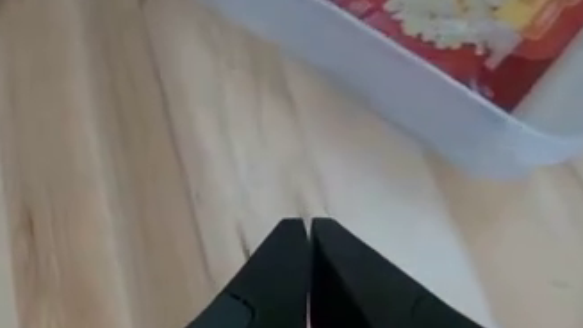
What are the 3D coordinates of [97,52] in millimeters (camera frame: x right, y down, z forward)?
(-92, -52, 263)

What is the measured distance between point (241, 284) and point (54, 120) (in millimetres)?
204

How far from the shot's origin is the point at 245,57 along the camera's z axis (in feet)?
0.859

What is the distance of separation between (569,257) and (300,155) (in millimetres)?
112

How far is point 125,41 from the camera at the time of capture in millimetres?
265

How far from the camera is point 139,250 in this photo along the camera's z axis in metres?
0.231

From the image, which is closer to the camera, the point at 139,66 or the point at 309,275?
the point at 309,275

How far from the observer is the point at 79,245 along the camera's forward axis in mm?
231

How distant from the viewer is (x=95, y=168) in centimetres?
24.3

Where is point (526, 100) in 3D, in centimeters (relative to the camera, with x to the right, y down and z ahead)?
(10.1, -2.8, 25.5)

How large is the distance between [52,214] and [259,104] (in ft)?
0.329

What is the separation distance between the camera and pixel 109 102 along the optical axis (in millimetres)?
254

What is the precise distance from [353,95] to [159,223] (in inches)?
3.95

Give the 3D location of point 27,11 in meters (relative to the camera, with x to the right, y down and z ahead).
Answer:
(-0.130, -0.075, 0.271)

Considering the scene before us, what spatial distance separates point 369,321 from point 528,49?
208mm

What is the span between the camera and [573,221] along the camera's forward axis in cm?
23.6

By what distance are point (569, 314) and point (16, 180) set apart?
0.228 metres

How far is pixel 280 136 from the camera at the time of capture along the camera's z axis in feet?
0.814

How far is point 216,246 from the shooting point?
23.1 cm

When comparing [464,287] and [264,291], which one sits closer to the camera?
[264,291]

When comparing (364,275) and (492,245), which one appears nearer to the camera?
(364,275)
